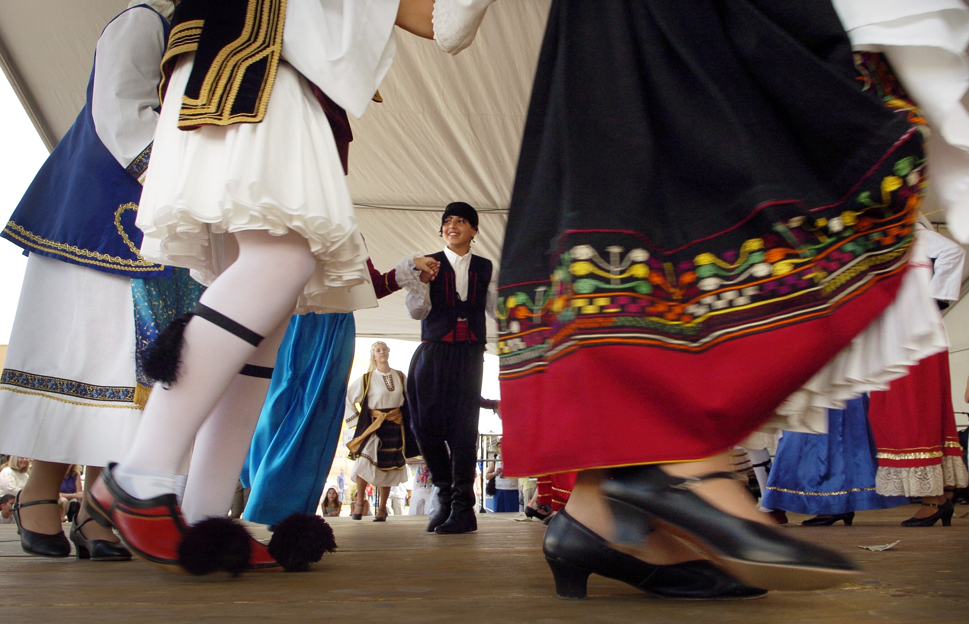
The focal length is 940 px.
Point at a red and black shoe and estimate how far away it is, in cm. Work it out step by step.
Position in the image: (139, 520)
Edges: (93, 485), (186, 571)
Size in the image = √((186 - 93)² + (571 - 485)²) = 127 px
Physical size ≈ 17.1 cm
Distance from the camera = focal length × physical size / size in the image = 940 × 17.1 / 127 = 126.6 cm
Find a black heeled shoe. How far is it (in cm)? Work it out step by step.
Position in the image: (724, 531)
Edges: (608, 479), (844, 581)
Size in the image = √((844 - 608)² + (581 - 479)²) = 257 px
Physical size ≈ 26.4 cm
Distance from the camera = focal length × physical size / size in the image = 940 × 26.4 / 257 = 96.6 cm
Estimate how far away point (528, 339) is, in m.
1.16
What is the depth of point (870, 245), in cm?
112.2
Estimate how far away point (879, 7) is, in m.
1.15
